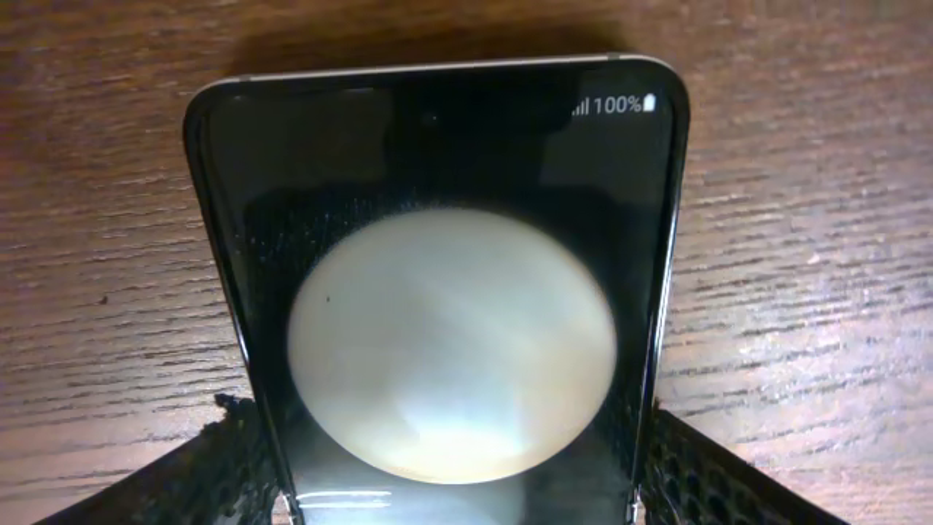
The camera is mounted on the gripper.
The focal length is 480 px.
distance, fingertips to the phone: 4 centimeters
